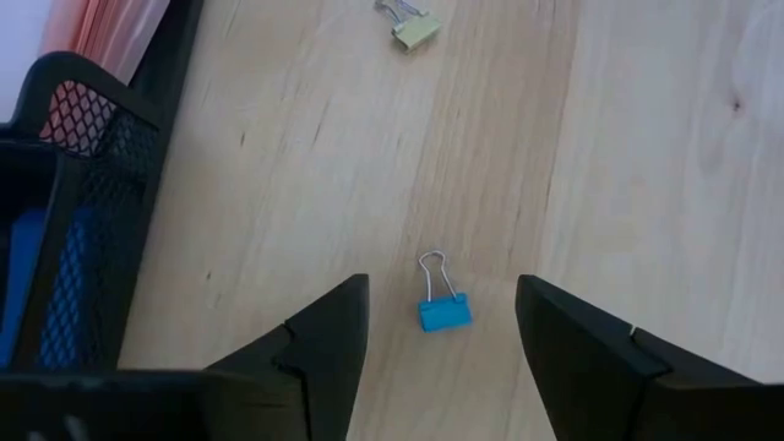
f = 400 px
Is moving up or moving down in the wrist cam view what aims the gripper at the yellow clip at <415, 28>? Up
Figure out the distance from the fingertips to the blue binder clip at <444, 310>. 2.2 centimetres
Which direction and how far sideways to align the fingertips with the yellow clip at <415, 28>? Left by 0.3 centimetres
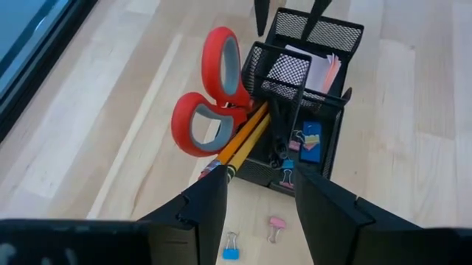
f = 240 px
Figure out the distance from the fingertips to the blue eraser at <311, 154>. 17.8 centimetres
